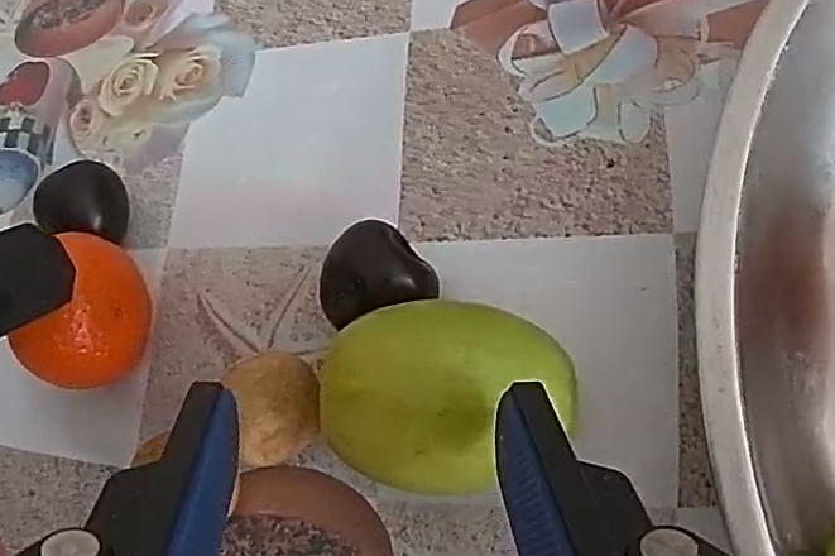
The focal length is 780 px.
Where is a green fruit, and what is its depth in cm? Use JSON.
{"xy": [442, 393], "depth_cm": 13.7}
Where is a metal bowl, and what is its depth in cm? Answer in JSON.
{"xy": [768, 120], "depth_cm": 14.0}
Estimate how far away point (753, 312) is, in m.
0.13
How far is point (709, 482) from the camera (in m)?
0.14
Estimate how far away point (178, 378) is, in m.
0.20
